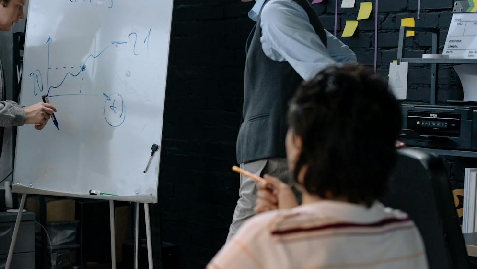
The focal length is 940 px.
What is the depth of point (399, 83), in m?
3.78
